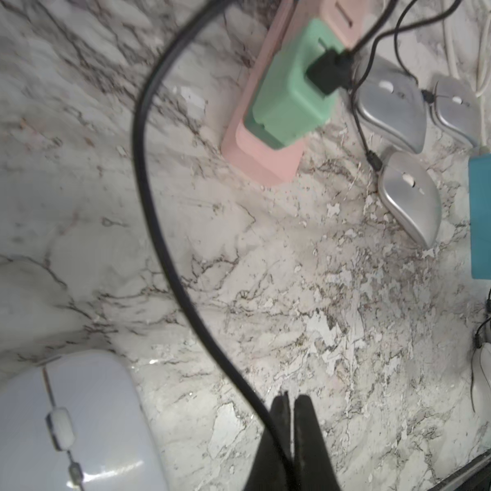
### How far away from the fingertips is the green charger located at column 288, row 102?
11.6 cm

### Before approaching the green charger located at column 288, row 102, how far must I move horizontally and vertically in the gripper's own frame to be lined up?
right by 0.1 cm, then up by 8.7 cm

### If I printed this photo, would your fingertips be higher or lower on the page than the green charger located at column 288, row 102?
lower

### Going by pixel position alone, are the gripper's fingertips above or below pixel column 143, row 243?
below

